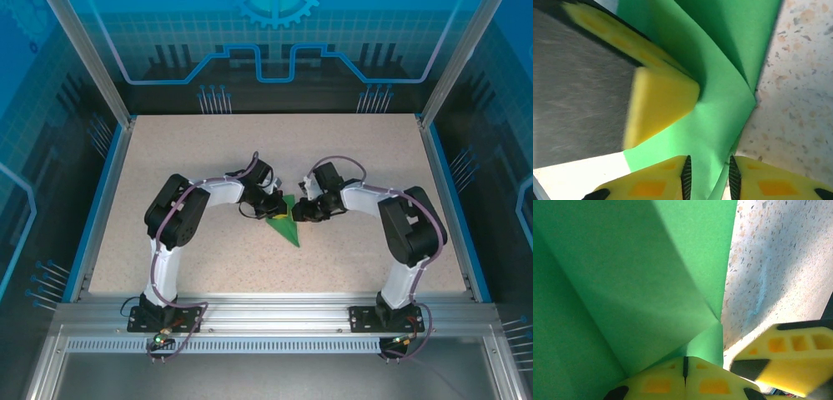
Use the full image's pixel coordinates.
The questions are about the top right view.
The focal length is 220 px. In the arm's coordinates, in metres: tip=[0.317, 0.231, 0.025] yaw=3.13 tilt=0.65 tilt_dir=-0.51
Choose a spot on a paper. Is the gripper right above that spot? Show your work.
Paper: at (717, 35)
Going straight down, the gripper lands at: (725, 154)
Error right in the image ~ -0.004 m
Error up in the image ~ 0.056 m
Image right, in the arm's axes = (cos(yaw), sin(yaw)) = (cos(3.13), sin(3.13)) = (-1.000, 0.012)
Image up, in the arm's axes = (-sin(yaw), cos(yaw)) = (-0.012, -1.000)
Move = error right * image right + error up * image up = -0.004 * (-1.000, 0.012) + 0.056 * (-0.012, -1.000) = (0.003, -0.056) m
Target = tip + move = (0.317, 0.231) + (0.003, -0.056) = (0.320, 0.175) m
Length of the move = sqrt(0.003**2 + (-0.056)**2) = 0.056 m
Lined up (within 0.02 m)? 0.056 >= 0.02, so no
